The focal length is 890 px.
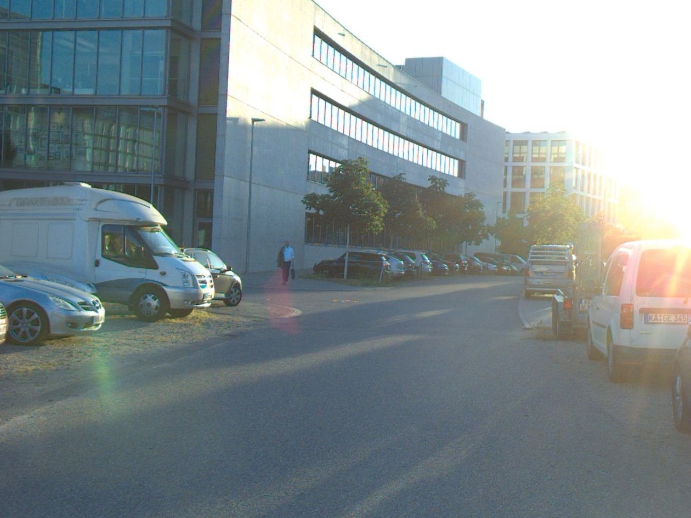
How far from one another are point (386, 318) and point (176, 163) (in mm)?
23677

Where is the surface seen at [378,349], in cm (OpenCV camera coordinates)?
(58, 149, 1527)

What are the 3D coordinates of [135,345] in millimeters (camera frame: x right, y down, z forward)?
(-3489, 1367, 15124)

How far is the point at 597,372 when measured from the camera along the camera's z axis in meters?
12.5

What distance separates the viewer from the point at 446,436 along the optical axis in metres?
7.78

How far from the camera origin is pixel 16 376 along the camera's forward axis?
11100 mm

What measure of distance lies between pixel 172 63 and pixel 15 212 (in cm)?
2631

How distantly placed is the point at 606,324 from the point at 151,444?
7.00 meters

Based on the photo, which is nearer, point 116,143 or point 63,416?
point 63,416

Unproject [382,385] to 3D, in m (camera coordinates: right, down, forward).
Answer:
(0.46, 1.49, 10.99)

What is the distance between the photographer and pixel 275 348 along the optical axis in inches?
604

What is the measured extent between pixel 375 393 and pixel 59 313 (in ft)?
19.7

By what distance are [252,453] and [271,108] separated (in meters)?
40.2

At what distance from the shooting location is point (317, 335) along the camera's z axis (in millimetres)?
17759

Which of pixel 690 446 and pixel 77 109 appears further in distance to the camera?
pixel 77 109

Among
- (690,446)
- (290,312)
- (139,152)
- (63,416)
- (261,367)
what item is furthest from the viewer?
(139,152)

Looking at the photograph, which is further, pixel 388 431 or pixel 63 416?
pixel 63 416

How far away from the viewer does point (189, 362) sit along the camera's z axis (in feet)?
43.0

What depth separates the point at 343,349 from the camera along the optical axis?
15.1m

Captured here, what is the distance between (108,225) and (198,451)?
12.6 metres

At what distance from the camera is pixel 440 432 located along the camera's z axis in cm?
798

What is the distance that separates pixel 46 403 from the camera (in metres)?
9.27

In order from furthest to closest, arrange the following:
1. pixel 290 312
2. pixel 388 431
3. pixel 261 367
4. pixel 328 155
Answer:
pixel 328 155 > pixel 290 312 > pixel 261 367 > pixel 388 431
